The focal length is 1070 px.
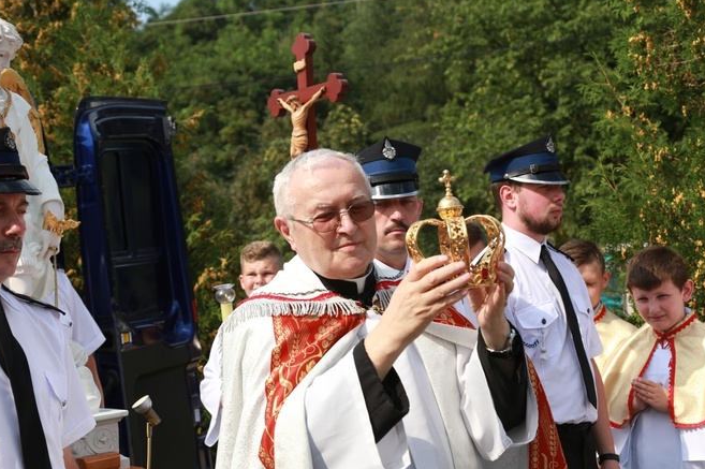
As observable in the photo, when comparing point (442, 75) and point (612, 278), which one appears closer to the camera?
point (612, 278)

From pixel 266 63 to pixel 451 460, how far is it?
1447 inches

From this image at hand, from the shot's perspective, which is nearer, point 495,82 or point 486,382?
point 486,382

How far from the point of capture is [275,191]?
3.26 m

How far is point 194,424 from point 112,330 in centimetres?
98

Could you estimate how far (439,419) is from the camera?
3173 millimetres

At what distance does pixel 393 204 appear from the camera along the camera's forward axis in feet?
15.0

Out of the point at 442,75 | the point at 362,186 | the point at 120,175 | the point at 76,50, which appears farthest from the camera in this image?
the point at 442,75

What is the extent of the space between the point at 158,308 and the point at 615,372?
10.7 feet

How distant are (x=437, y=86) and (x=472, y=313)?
36.5 m

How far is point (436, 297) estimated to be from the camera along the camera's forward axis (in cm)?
261

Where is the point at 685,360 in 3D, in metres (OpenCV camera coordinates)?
(1.68, 0.63, 5.40)

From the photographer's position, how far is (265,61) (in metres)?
39.6

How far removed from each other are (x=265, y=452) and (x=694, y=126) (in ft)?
17.3

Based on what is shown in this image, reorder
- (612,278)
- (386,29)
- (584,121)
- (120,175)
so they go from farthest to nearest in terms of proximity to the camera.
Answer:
(386,29) → (584,121) → (612,278) → (120,175)

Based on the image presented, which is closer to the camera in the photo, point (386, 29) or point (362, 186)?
point (362, 186)

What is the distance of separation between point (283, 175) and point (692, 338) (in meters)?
3.06

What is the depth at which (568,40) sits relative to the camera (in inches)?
1015

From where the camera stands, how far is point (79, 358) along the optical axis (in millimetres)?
5688

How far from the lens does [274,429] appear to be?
2.88 metres

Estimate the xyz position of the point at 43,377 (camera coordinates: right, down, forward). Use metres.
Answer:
(-0.88, 0.41, 3.02)

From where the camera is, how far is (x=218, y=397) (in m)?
5.20

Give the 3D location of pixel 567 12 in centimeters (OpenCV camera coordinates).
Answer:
(543, -562, 2712)
